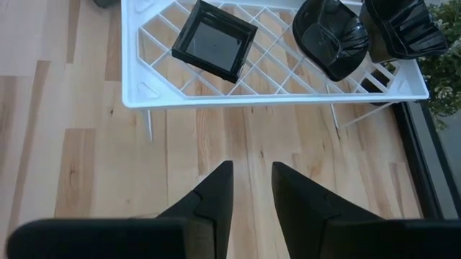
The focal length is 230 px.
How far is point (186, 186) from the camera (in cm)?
33.5
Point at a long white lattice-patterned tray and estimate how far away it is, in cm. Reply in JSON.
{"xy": [157, 88], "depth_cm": 20.7}
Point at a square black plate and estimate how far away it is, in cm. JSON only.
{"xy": [213, 42], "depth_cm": 21.5}
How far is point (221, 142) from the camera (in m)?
0.367
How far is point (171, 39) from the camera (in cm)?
39.5
